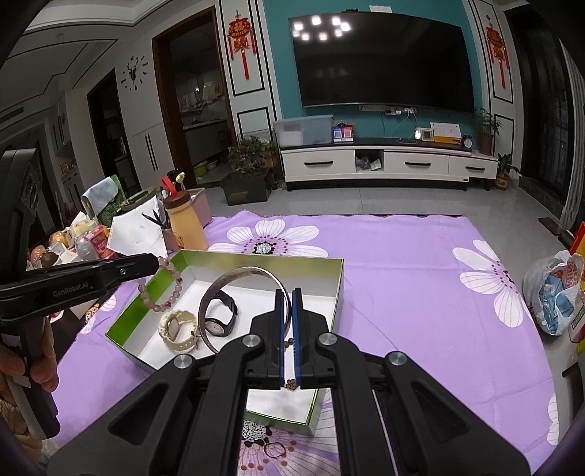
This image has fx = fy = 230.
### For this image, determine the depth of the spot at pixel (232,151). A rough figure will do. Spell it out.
One hundred eighty-eight centimetres

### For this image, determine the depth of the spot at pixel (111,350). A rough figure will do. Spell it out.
Twenty-six centimetres

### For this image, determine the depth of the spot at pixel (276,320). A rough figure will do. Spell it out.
Nine centimetres

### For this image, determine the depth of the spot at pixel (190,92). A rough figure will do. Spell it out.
Three hundred twenty-eight centimetres

